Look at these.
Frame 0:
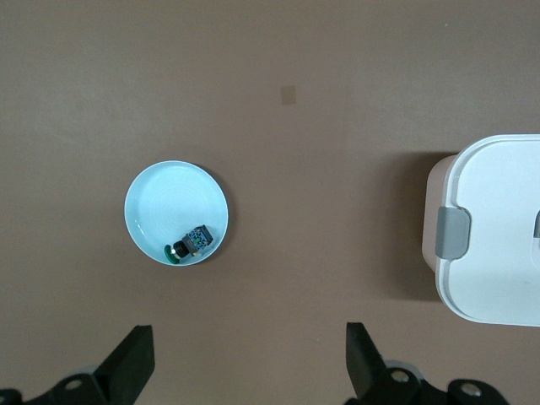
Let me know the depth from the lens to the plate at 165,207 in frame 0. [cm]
58.6
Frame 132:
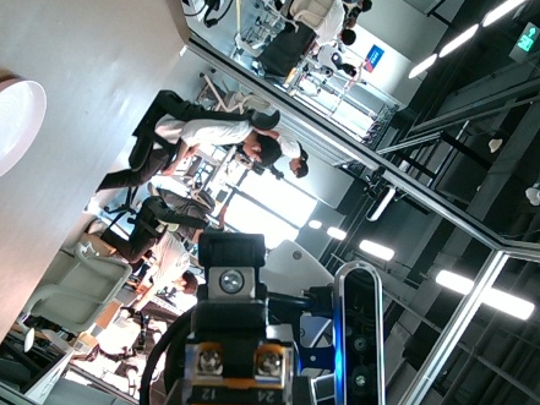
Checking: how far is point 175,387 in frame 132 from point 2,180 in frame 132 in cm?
83.3
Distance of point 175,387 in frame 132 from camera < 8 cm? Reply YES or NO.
NO
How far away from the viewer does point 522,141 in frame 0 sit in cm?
38.2
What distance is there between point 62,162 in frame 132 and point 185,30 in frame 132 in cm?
52.9
